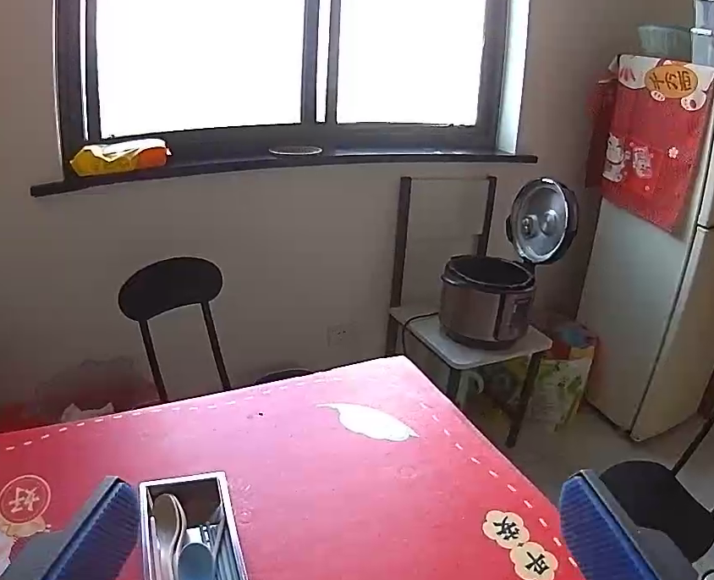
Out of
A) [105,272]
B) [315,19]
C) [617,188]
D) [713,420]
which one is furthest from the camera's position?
[617,188]

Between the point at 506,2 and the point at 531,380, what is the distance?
4.371 ft

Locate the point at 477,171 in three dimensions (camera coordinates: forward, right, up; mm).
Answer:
(1692, 404, 401)

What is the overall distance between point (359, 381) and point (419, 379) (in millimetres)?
93

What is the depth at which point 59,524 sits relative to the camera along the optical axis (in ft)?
1.59

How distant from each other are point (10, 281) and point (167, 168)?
52.5cm

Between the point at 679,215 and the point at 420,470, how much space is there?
1.38m

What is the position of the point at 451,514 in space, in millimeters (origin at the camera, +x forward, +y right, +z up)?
(552, 110, -256)

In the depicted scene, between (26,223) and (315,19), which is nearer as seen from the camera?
(26,223)

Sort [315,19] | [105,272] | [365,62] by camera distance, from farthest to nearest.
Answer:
1. [365,62]
2. [315,19]
3. [105,272]

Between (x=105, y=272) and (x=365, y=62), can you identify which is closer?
(x=105, y=272)

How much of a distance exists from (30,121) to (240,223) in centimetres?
64.4

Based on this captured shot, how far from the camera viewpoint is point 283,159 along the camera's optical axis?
1.38m

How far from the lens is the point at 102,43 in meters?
1.17

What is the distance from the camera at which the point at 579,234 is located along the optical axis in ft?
6.40

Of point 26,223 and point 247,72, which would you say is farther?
point 247,72

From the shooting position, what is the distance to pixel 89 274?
1263mm

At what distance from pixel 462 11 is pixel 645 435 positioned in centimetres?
171.0

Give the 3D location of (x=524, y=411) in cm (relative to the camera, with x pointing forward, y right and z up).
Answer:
(173.6, 59.5, -42.2)

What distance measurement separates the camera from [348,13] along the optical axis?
144.3cm

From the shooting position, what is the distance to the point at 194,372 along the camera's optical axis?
1511 mm

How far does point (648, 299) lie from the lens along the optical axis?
64.72 inches

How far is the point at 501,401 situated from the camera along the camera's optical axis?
1.87m
